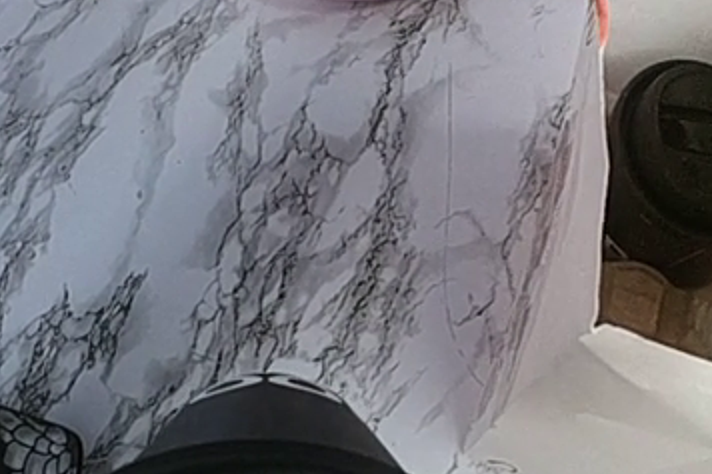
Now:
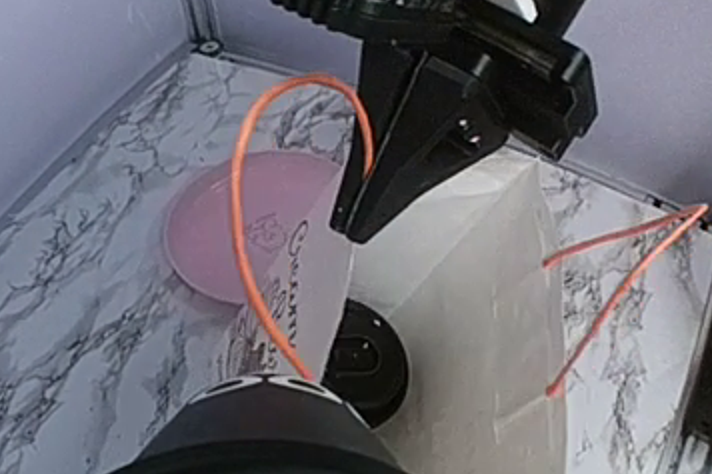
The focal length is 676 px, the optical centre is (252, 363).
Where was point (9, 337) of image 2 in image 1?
[36, 60]
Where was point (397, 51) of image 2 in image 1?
moved
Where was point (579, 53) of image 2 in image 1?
moved
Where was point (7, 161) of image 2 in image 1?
out of view
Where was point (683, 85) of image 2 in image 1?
out of view
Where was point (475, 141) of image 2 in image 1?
moved
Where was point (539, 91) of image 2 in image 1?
moved
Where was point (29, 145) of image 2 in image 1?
out of view
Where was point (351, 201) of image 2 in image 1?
moved
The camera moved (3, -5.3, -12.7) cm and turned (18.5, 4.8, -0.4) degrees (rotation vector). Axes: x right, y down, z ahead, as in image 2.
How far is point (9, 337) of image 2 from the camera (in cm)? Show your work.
Match in image 1: (36, 60)
Lens distortion: too large to triangulate
Depth by eye ≈ 64.7 cm
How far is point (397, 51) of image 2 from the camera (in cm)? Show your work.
Match in image 1: it moved, so can't triangulate
Depth by eye ≈ 21.3 cm
